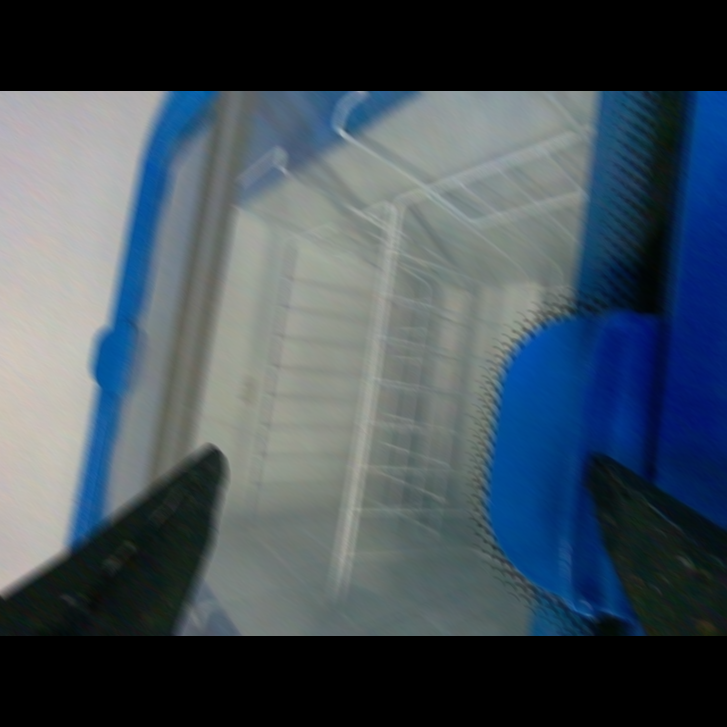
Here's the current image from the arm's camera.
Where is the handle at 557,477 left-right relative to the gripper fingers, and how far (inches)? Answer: The off-center distance of the handle at 557,477 from the gripper centerline is 1.5 in to the right.
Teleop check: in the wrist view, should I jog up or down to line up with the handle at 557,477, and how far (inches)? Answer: In the tool frame, the up-or-down offset from the tool line to the handle at 557,477 is 0.4 in down.
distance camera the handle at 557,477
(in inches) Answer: The handle at 557,477 has a depth from the camera of 4.4 in.
